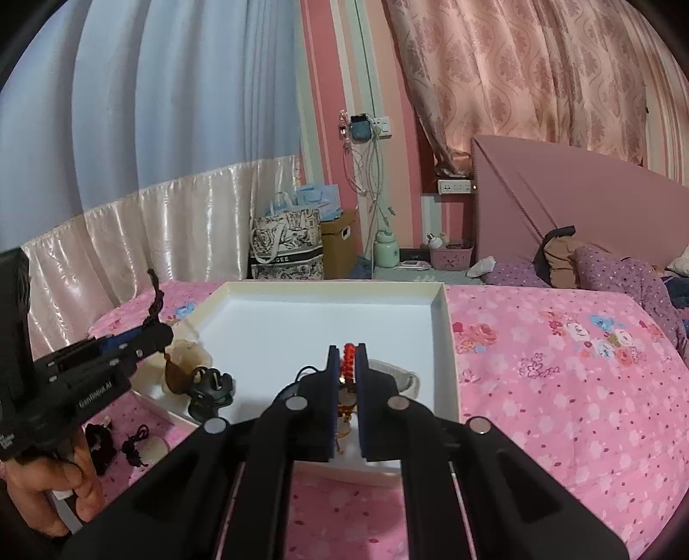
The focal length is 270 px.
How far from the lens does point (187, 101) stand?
0.487 m

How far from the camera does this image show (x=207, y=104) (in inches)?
21.87

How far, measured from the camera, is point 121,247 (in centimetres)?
43.8

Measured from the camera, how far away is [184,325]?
0.309 m

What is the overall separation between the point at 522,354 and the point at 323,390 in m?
0.240

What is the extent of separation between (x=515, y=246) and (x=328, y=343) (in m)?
0.994

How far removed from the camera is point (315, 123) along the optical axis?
106.8 cm

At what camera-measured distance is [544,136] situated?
31.35 inches

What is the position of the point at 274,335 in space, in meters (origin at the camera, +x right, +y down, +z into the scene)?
(-0.089, 0.067, 0.322)

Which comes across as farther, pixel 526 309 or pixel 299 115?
pixel 299 115

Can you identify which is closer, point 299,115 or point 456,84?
point 456,84

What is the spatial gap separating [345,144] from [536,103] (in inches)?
36.24

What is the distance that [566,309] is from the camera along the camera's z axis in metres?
0.263

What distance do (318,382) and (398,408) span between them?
3.1 cm

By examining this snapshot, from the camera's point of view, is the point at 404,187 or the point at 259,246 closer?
the point at 259,246

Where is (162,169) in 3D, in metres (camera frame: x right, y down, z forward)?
(-0.454, -0.282, 0.500)

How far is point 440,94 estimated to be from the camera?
847mm
